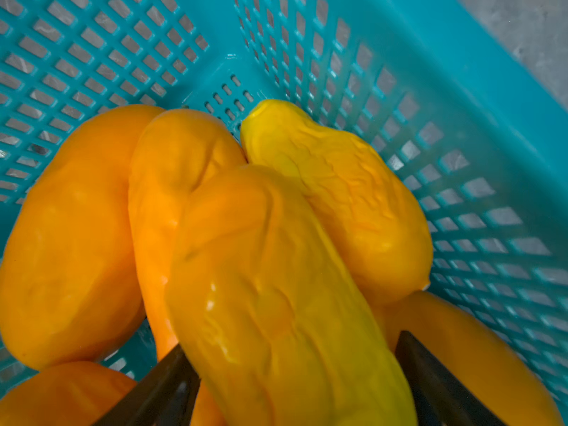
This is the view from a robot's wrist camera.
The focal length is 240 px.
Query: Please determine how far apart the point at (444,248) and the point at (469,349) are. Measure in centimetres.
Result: about 4.0 cm
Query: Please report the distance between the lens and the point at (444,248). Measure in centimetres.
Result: about 11.0 cm
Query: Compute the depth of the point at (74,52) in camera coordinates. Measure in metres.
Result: about 0.140 m
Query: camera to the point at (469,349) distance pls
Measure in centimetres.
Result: about 9.7 cm
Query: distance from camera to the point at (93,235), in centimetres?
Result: about 13.4 cm
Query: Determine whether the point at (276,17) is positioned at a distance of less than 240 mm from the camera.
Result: yes
